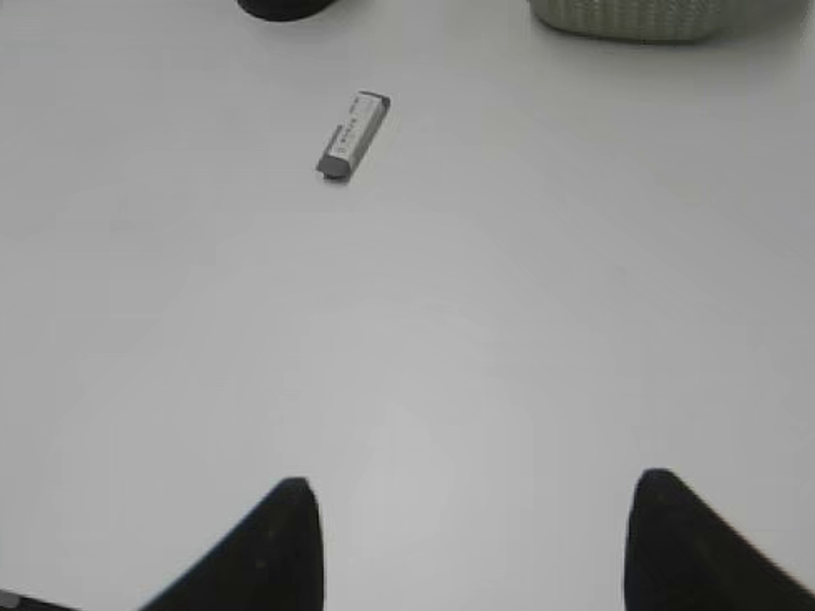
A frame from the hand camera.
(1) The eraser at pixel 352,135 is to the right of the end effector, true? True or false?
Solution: false
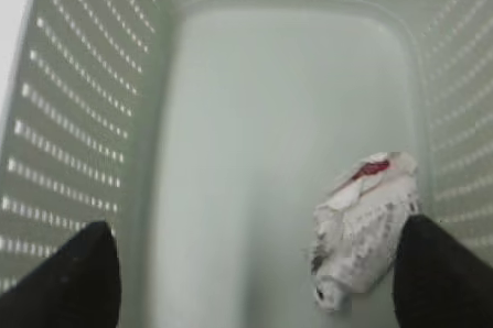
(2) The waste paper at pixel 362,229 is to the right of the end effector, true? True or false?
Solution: true
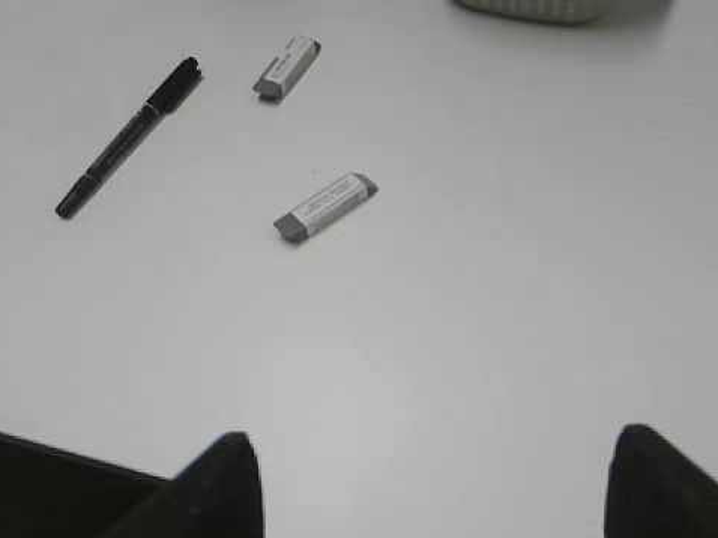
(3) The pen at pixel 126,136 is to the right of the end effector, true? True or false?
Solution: false
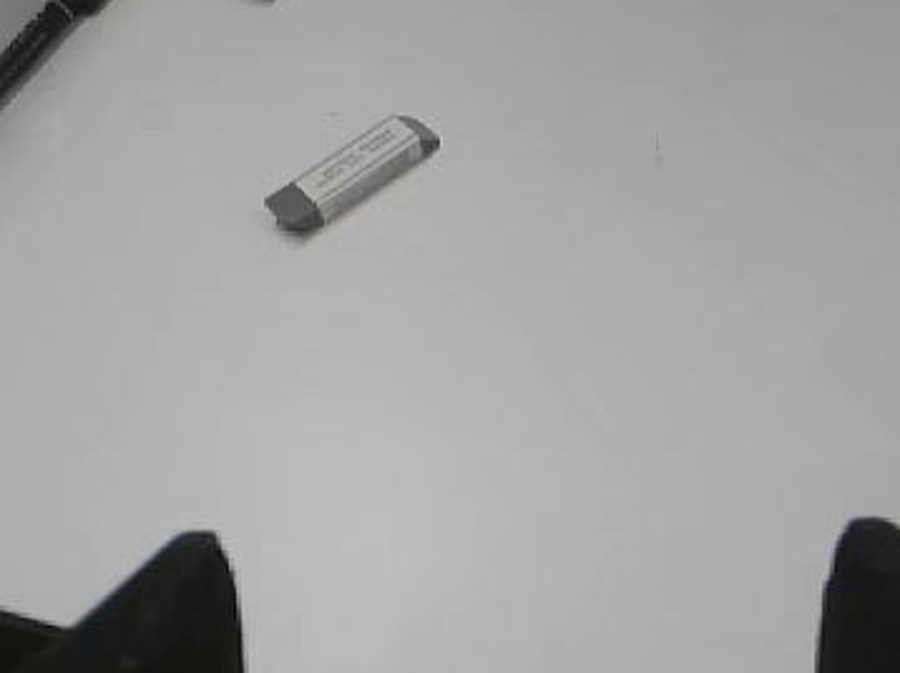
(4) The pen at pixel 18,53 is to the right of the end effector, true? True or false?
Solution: false
